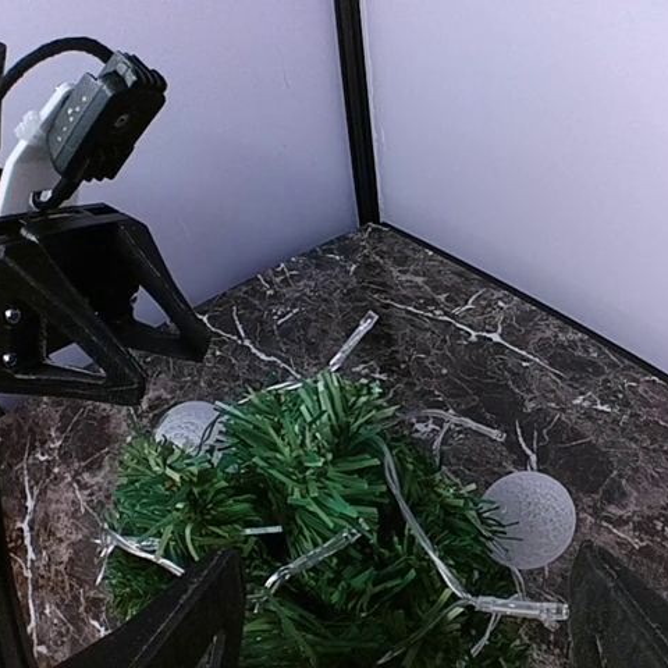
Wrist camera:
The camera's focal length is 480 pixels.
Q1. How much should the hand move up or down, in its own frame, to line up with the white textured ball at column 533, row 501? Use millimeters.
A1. down: 71 mm

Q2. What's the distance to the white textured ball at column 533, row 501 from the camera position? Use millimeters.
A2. about 206 mm

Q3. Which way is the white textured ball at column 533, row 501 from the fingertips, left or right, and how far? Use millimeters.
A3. right: 59 mm

